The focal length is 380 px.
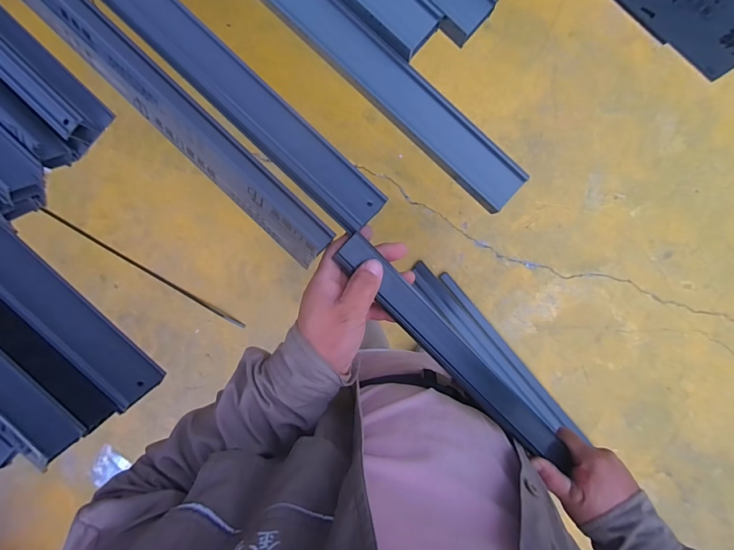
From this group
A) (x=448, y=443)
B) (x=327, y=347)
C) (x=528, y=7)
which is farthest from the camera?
(x=528, y=7)

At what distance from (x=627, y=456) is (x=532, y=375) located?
47.6 cm

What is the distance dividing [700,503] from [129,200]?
243.7 centimetres

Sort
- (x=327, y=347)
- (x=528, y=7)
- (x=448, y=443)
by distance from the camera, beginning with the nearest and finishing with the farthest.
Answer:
1. (x=327, y=347)
2. (x=448, y=443)
3. (x=528, y=7)

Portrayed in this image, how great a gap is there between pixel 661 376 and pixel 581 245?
0.56 m

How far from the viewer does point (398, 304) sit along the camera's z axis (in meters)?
0.37

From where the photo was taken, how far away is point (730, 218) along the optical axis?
54.98 inches

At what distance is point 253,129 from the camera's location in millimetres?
359

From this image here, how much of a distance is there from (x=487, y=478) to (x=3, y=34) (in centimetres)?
62.3

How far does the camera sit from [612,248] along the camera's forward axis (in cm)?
146.7

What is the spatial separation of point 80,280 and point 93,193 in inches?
13.32

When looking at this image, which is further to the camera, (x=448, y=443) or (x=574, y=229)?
(x=574, y=229)

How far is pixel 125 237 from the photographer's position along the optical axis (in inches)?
58.54

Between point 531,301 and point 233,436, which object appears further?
point 531,301

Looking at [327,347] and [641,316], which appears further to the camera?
[641,316]

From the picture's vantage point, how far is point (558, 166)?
145.3 cm

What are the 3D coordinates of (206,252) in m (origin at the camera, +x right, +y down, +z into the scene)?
(-0.616, -0.088, 1.474)

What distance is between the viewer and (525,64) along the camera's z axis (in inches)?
56.47

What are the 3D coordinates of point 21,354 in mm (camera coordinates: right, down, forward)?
(-302, 69, 336)

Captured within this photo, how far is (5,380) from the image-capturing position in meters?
0.32

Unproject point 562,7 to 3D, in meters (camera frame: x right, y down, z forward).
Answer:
(0.698, -0.956, 1.371)

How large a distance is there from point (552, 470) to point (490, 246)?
1108 mm

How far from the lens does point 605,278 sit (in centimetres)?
143.5
